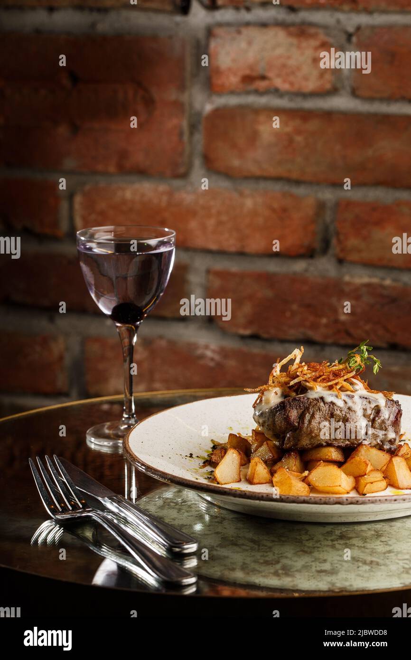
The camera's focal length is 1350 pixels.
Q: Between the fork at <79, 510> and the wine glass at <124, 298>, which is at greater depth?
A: the wine glass
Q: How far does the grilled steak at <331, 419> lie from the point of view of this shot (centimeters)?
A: roughly 91.4 cm
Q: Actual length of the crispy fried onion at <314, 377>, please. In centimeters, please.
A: roughly 10.4 cm
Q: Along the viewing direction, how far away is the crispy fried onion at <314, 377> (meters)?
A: roughly 0.955 m
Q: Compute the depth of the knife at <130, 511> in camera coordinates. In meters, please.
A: roughly 0.841 m
